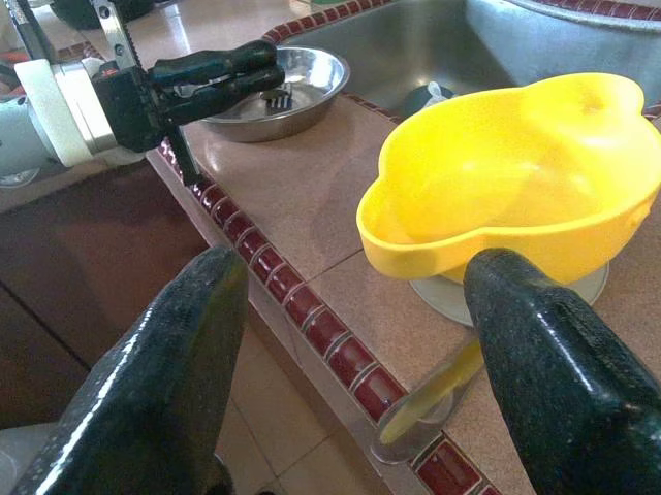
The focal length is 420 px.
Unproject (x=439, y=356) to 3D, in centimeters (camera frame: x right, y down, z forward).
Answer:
(4.8, 5.1, 18.3)

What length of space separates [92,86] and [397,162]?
0.172 metres

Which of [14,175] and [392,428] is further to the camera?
[14,175]

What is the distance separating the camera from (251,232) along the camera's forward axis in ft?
0.838

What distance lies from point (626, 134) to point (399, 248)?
11.6cm

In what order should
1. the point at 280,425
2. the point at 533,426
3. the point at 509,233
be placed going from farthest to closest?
the point at 280,425, the point at 509,233, the point at 533,426

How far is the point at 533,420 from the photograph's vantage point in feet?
0.229

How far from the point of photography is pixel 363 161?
0.297 m

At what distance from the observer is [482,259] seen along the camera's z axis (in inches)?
3.70

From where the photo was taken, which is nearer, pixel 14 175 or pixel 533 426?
pixel 533 426

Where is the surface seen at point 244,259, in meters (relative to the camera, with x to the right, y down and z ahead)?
(-0.052, 0.011, 0.249)

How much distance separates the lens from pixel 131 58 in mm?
244

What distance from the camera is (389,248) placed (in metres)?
0.145

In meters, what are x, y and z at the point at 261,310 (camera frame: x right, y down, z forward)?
(-0.042, 0.042, 0.255)

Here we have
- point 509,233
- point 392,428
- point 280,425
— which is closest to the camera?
point 509,233

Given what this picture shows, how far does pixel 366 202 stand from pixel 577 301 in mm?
107

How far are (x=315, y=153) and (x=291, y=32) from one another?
1.006 feet

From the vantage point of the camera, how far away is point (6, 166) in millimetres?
233

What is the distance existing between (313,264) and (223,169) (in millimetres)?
126

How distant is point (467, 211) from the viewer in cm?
21.0

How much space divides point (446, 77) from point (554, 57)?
16.6 cm

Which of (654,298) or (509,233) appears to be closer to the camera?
(509,233)

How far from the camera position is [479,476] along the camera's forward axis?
0.487 ft
